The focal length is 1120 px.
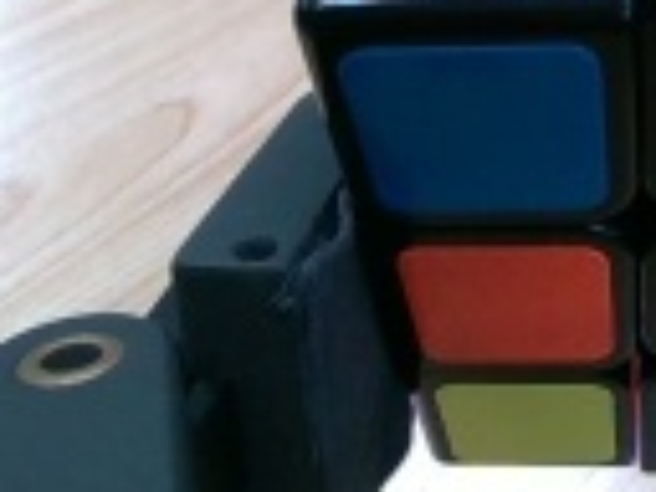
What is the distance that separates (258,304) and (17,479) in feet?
0.056

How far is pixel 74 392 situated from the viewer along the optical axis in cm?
7.4

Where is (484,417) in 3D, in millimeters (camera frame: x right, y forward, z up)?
(14, 102, -15)

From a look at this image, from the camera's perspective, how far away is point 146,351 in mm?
77

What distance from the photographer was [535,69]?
6.9 cm

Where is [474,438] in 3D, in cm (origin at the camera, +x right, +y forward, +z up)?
(1.4, 10.5, -1.8)

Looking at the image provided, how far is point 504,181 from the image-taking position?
7.8cm

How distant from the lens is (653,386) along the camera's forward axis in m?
0.094

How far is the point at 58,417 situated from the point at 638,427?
0.166ft

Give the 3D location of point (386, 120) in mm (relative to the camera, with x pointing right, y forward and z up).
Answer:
(4, 76, 8)

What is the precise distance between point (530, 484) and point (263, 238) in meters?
0.149

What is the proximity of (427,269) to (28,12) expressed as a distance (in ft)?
0.797

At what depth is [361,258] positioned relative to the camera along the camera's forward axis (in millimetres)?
87

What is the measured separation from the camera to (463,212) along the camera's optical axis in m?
0.082

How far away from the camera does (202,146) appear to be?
27.6 centimetres

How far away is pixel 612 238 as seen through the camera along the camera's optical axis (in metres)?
0.081
